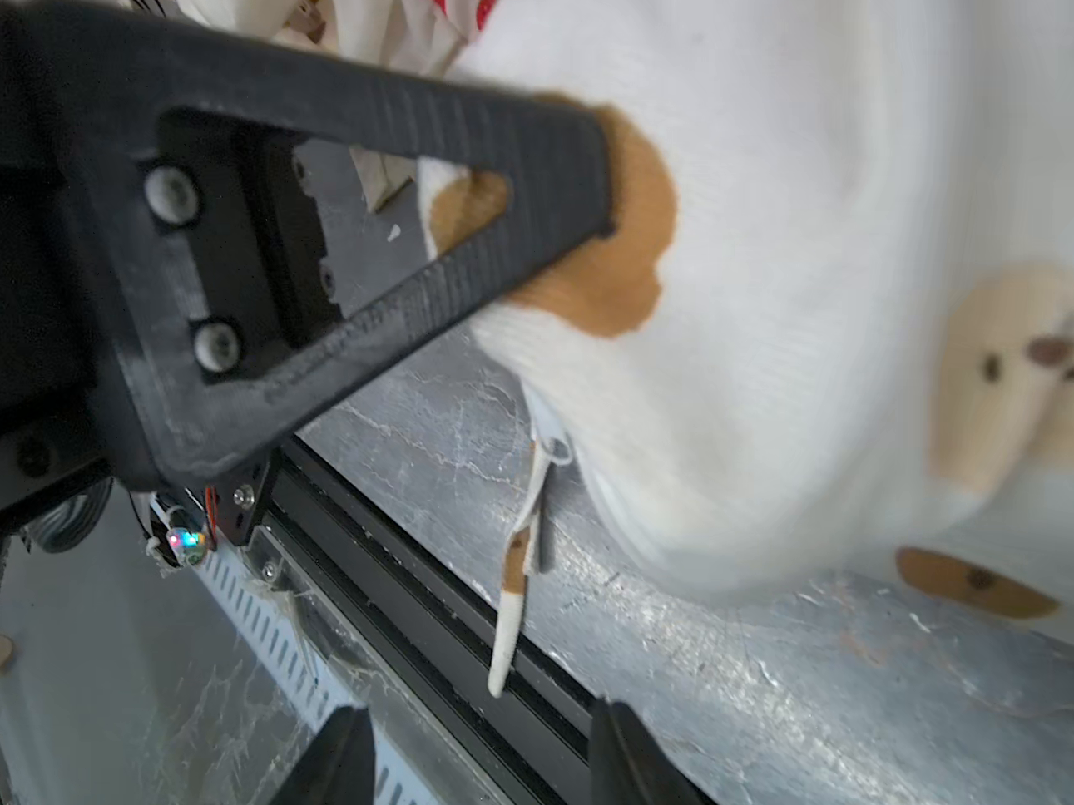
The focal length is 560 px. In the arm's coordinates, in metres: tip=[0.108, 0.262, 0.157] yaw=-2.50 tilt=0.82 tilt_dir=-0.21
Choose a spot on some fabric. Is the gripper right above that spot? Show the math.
Fabric: pixel (925, 316)
Spot straight below the gripper: (707, 597)
Offset right in the image ≈ 0.063 m
Offset up in the image ≈ 0.060 m
Image right, in the arm's axes = (cos(yaw), sin(yaw)) = (cos(-2.50), sin(-2.50)) = (-0.801, -0.598)
Image up, in the arm's axes = (-sin(yaw), cos(yaw)) = (0.598, -0.801)
Move = offset right * image right + offset up * image up = 0.063 * (-0.801, -0.598) + 0.060 * (0.598, -0.801) = (-0.015, -0.086) m
Target = tip + move = (0.108, 0.262) + (-0.015, -0.086) = (0.093, 0.176) m
Distance to move = sqrt((-0.015)^2 + (-0.086)^2) = 0.087 m
Lined up (within 0.02 m)? 0.087 >= 0.02, so no
